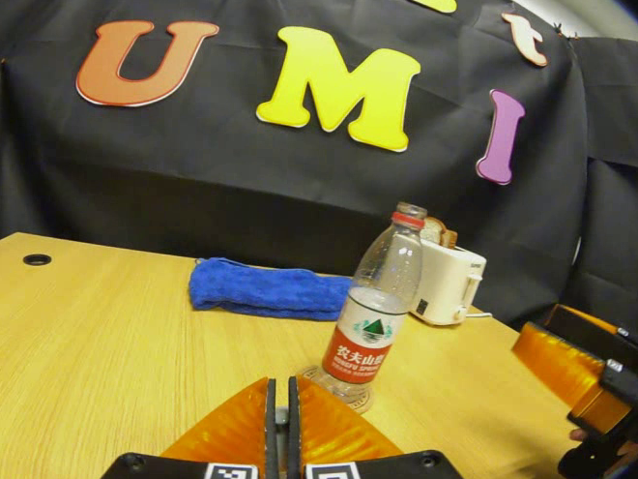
### How far back is pixel (516, 293) relative to the wood-grain desk seen at (57, 367), as seen by the camera (cm)? Answer in JSON.
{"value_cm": 63.6}

### Could you check which is nearer to the camera, pixel (99, 438) or pixel (152, 310)? Answer in JSON.
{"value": "pixel (99, 438)"}

### Range to pixel (417, 66) (cm)? Answer in JSON.
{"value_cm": 62.3}

### Which has the larger depth value, pixel (476, 210) or pixel (145, 219)? Answer in JSON.
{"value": "pixel (476, 210)"}

### how about pixel (405, 107), is it farther than 39 cm from the camera
Answer in JSON.
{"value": true}

### Please determine how far apart pixel (152, 310) and the wood-grain desk seen at (57, 367) are. [cm] Answer in JSON.
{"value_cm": 17.5}

### Report the point-to-point distance between pixel (516, 293) and pixel (476, 210). [cm] Answer in JSON.
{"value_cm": 35.8}

